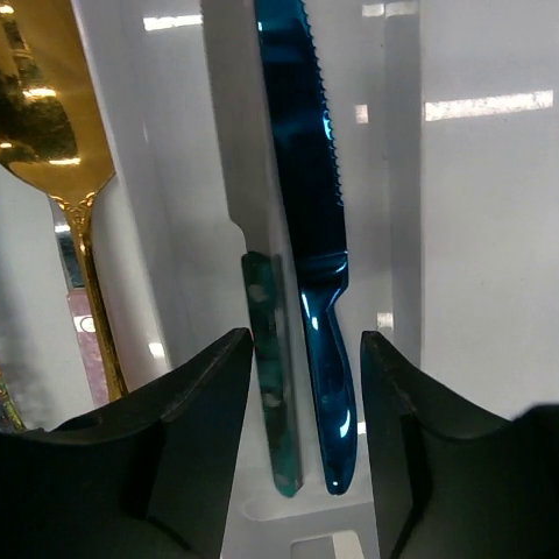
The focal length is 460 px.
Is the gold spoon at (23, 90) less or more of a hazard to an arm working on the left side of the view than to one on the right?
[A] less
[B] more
[B]
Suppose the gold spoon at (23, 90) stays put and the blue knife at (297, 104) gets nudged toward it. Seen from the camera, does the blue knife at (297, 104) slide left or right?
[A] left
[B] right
[A]
